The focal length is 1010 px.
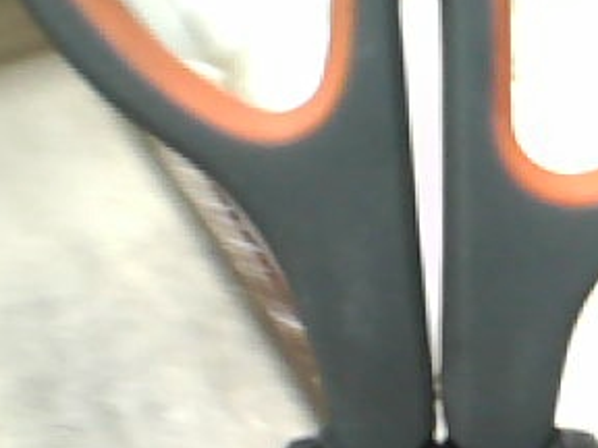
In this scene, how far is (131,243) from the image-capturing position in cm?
36.6

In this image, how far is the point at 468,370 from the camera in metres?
0.10

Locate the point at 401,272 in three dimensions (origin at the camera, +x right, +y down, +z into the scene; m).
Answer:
(0.010, 0.005, 0.094)

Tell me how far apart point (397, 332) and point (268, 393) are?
0.816 feet

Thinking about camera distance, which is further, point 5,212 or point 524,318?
point 5,212

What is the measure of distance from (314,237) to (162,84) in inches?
0.75

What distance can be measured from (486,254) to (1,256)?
287mm

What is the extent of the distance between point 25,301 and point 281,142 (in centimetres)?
27.2

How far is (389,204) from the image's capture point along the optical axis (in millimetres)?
93

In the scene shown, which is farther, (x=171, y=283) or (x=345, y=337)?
(x=171, y=283)

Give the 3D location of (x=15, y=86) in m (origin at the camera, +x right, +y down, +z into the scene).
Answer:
(-0.104, -0.051, 0.397)

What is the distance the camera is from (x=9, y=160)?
1.240 ft

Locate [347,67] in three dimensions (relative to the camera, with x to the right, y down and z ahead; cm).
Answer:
(0.4, -1.4, 9.0)

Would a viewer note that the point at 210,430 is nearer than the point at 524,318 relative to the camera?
No

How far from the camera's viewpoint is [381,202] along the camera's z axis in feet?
0.30

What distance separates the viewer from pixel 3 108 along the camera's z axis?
0.39 m

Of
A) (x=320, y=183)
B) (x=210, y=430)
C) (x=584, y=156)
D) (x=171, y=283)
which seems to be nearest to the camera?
(x=320, y=183)

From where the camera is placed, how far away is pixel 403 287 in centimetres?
9.5

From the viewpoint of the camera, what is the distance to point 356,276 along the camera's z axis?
0.10 meters

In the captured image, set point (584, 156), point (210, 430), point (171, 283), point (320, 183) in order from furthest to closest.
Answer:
point (171, 283), point (210, 430), point (584, 156), point (320, 183)

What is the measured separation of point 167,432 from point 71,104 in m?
0.14

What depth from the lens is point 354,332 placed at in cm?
9.6
